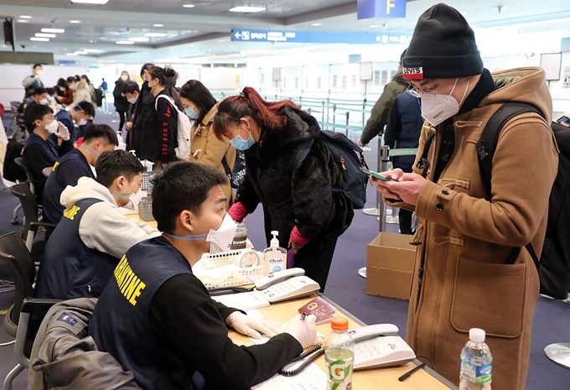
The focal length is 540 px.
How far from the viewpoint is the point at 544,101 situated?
5.18 ft

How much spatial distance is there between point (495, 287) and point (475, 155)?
1.30 feet

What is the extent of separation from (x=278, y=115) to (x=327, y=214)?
530 millimetres

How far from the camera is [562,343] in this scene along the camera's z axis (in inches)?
139

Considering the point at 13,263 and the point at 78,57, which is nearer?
the point at 13,263

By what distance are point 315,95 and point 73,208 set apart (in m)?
12.8

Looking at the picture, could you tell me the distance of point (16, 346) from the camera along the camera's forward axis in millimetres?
2271

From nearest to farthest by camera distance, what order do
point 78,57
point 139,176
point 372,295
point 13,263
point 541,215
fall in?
point 541,215, point 13,263, point 139,176, point 372,295, point 78,57

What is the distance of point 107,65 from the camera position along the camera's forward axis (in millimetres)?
45562

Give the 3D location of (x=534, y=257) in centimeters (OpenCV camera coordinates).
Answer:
(76, 19, 165)

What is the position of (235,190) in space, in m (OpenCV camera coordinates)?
(-0.72, -0.06, 7.77)

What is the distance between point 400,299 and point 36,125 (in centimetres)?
400

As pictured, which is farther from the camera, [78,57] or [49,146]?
[78,57]

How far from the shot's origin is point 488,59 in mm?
9953

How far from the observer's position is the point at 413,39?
169 cm

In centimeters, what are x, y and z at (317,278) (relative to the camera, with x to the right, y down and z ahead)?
(17, 43, 278)

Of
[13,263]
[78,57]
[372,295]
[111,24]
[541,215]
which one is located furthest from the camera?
[78,57]

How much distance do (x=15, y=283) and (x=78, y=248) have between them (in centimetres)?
46

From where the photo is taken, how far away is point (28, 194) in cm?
394

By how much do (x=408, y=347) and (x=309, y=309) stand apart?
1.52 ft

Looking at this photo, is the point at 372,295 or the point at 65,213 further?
the point at 372,295

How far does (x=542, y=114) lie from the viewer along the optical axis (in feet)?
5.11

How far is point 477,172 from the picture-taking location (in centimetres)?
159
